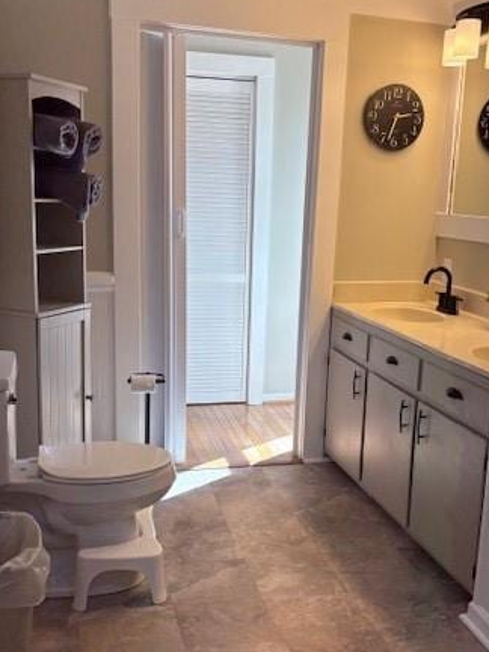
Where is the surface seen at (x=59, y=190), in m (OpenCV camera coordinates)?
(-0.71, -0.51, 2.90)

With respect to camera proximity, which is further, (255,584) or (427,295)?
(427,295)

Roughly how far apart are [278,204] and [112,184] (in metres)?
1.60

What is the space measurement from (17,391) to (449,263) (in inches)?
84.1

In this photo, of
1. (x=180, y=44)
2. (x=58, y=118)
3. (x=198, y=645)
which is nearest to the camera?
(x=198, y=645)

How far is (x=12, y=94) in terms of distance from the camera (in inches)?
105

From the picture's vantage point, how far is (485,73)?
3.39 metres

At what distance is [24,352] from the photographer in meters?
2.79

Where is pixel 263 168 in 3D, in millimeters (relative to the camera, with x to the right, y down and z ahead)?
(116, -956, 4587)

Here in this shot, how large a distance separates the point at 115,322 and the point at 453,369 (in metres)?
1.57

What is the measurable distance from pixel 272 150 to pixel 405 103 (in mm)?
1159

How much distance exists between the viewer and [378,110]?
3584 millimetres

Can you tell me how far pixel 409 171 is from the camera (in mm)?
3695

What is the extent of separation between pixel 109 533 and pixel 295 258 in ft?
8.78

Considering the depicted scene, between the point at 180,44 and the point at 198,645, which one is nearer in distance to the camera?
the point at 198,645

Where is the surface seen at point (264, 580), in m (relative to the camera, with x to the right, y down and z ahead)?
(0.07, 0.93, 2.67)

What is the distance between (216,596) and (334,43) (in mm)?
2468

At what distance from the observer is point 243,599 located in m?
2.53

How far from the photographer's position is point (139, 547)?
2508 millimetres

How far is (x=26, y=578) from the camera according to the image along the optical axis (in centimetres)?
196

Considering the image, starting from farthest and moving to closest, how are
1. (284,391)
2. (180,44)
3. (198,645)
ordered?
(284,391) → (180,44) → (198,645)

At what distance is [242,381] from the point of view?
489 centimetres

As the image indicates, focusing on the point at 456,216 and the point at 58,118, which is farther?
the point at 456,216
